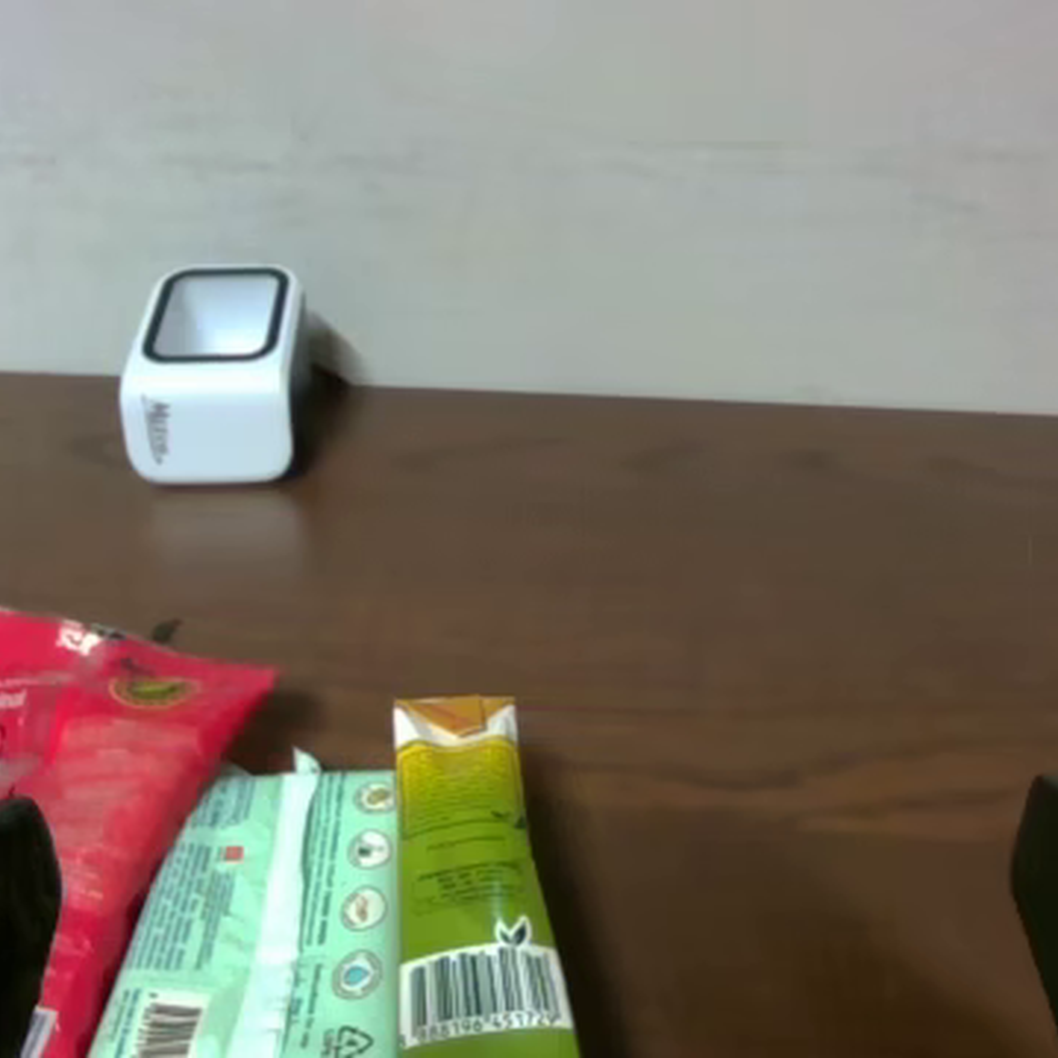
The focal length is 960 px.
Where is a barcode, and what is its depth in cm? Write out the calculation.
Location: (477, 988)
Edge pixels: (400, 1001), (563, 982)
Apparent size = sqrt((563 - 400)^2 + (1001 - 982)^2) = 164 px
Physical size ≈ 3.5 cm
Depth = focal length * physical size / apparent size = 960 * 3.5 / 164 = 20.5 cm
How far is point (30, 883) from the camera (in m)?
0.09
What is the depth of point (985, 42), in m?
0.49
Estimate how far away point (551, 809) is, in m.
0.32
